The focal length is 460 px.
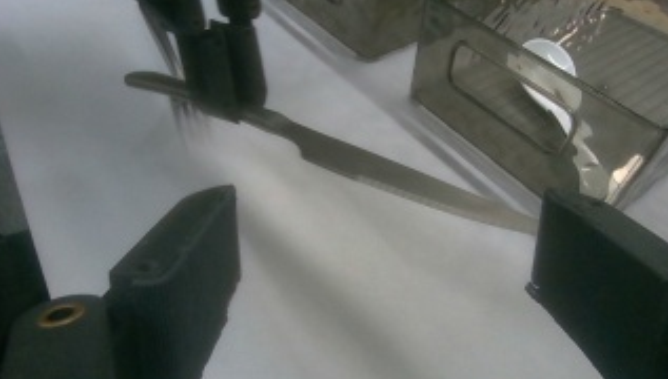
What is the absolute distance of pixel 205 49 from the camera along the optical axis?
0.619 ft

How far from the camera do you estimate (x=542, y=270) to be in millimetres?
96

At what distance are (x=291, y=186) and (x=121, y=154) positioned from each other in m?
0.106

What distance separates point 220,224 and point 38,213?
0.208 m

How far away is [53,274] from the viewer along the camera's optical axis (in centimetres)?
22.1

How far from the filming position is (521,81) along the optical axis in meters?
0.233

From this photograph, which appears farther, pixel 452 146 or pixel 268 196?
pixel 452 146

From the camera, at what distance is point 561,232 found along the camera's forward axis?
8.9 cm

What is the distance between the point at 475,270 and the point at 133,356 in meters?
0.190

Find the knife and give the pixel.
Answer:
(374,169)

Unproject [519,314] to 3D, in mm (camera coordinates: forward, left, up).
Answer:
(212, -87, -59)

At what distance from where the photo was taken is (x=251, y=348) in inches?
7.85

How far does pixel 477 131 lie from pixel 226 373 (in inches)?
7.58

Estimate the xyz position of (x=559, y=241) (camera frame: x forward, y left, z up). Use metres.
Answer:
(0.089, -0.045, -0.010)

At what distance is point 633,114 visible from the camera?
0.634ft

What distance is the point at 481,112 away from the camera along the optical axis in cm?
26.6

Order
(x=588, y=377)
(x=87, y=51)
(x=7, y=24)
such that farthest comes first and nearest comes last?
(x=7, y=24) > (x=87, y=51) > (x=588, y=377)

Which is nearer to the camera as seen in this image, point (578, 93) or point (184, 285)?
point (184, 285)
